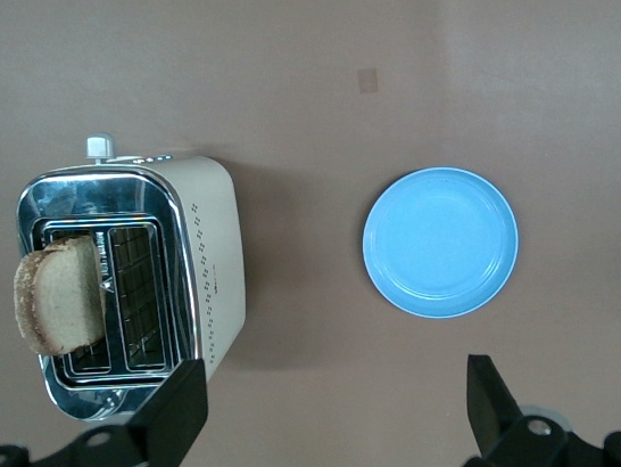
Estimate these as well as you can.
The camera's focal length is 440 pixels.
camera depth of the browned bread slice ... 379 mm
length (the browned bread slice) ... 99 mm
